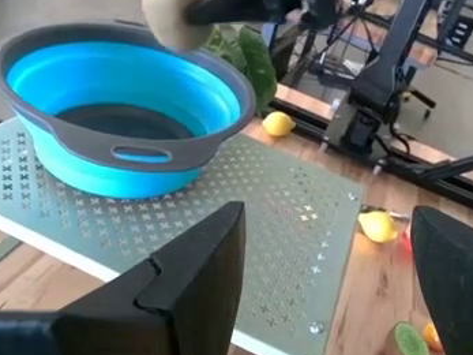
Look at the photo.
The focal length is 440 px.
Input: quick check: the blue bowl at pixel (131, 108) left or right of the tool tip
Output: Left, as far as I can tell.
Input: Distance of the blue bowl at pixel (131, 108) from the lens?
Output: About 430mm.
